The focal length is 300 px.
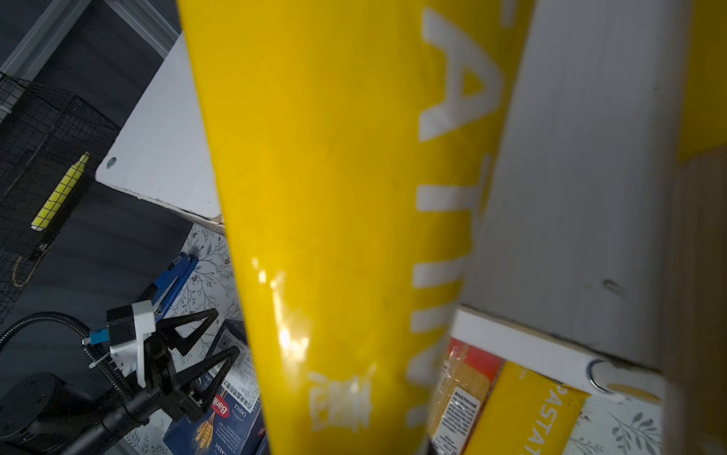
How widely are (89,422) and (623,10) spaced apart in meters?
0.576

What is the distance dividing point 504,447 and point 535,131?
0.370m

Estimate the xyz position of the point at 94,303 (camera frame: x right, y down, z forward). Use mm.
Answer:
(-581, 154, 619)

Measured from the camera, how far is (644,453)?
1.136ft

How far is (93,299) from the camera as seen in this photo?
2.024 feet

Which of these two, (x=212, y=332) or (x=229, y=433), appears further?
(x=212, y=332)

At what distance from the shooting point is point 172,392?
0.355 meters

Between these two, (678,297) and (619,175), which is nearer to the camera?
(678,297)

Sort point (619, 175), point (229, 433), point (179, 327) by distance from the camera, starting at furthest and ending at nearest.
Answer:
1. point (179, 327)
2. point (229, 433)
3. point (619, 175)

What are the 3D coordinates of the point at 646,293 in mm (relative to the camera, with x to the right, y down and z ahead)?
(100, 22, 111)

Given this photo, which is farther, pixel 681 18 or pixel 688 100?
pixel 681 18

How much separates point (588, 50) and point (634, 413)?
0.400 meters

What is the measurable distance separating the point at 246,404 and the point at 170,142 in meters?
0.366

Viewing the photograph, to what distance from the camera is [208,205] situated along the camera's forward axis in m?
0.208

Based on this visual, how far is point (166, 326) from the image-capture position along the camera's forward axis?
0.430 m

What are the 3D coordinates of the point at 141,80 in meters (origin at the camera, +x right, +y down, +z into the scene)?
(-0.479, -0.296, 0.609)

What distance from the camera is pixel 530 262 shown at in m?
0.127

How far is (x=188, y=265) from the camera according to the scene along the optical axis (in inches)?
26.04

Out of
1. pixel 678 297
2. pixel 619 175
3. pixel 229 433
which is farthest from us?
pixel 229 433

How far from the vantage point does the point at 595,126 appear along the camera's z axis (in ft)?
0.448

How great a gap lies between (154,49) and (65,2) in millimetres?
155

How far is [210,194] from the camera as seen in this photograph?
0.211 meters

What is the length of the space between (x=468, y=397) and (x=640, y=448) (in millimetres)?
178
